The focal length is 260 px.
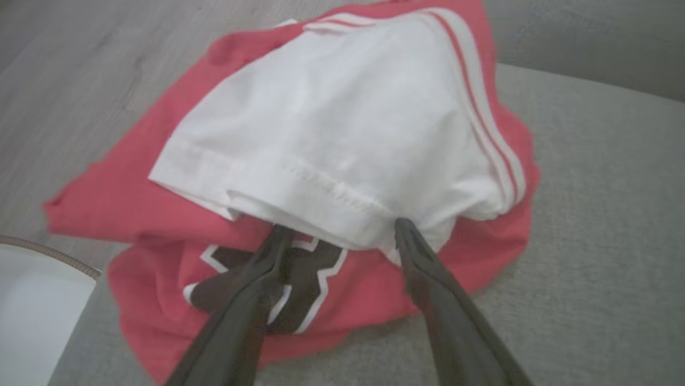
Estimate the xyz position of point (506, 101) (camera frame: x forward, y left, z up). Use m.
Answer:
(0.144, -0.092, 0.058)

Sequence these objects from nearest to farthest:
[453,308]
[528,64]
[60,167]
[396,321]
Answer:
1. [453,308]
2. [396,321]
3. [528,64]
4. [60,167]

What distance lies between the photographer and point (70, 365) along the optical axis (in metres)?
0.114

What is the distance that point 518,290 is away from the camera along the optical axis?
0.105 meters

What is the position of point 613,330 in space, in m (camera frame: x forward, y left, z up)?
(0.096, -0.106, -0.049)

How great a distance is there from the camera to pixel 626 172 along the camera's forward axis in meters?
0.121

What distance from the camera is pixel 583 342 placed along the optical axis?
0.312 feet

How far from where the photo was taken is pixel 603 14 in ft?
0.762

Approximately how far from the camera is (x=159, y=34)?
2.340 feet

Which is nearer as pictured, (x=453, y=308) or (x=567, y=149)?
(x=453, y=308)

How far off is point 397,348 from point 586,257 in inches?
3.56

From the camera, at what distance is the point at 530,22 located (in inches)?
10.48

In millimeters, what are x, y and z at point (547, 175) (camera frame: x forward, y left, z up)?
(123, -99, 14)

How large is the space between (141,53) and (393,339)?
0.946 meters

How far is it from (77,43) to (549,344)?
118.9 cm

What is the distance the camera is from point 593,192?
118mm

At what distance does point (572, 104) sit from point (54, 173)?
2.957ft

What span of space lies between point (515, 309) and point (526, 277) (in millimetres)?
14

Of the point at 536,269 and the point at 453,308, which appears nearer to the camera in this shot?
the point at 453,308

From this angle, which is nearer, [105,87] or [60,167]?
[60,167]

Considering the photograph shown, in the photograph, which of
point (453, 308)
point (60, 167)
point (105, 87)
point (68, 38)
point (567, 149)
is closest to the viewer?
point (453, 308)

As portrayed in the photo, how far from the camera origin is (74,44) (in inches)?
28.22

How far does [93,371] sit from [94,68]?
919mm
